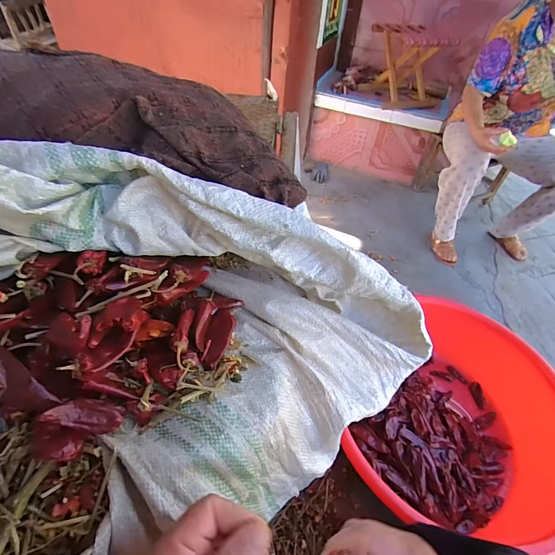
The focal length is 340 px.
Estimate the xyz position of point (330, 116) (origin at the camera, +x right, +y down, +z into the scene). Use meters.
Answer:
(0.241, -0.735, 1.557)

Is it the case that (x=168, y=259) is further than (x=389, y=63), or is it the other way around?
(x=389, y=63)

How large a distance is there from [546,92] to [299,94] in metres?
0.838

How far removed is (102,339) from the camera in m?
0.321

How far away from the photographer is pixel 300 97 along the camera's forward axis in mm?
1425

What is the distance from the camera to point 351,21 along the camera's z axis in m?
1.396

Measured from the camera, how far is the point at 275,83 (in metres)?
1.367

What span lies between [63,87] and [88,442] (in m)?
0.412

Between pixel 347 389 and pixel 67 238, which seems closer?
pixel 67 238

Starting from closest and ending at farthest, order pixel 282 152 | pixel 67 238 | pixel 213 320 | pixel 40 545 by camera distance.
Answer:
1. pixel 40 545
2. pixel 67 238
3. pixel 213 320
4. pixel 282 152

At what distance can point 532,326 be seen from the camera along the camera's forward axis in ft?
3.742

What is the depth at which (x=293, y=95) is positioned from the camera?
1.404 m

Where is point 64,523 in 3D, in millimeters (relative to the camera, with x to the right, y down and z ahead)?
(-174, 201, 280)

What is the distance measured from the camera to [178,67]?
1.454 m

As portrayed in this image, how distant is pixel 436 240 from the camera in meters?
1.380

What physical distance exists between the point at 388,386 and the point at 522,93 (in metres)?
1.040

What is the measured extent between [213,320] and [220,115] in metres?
0.304

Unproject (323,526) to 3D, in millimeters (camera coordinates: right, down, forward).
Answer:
(102, 551, 755)

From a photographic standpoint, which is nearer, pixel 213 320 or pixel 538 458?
pixel 213 320

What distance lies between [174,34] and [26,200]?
140.2cm

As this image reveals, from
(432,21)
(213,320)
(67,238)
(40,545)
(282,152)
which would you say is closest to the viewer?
(40,545)

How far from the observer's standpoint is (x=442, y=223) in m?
1.314

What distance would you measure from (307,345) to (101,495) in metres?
0.256
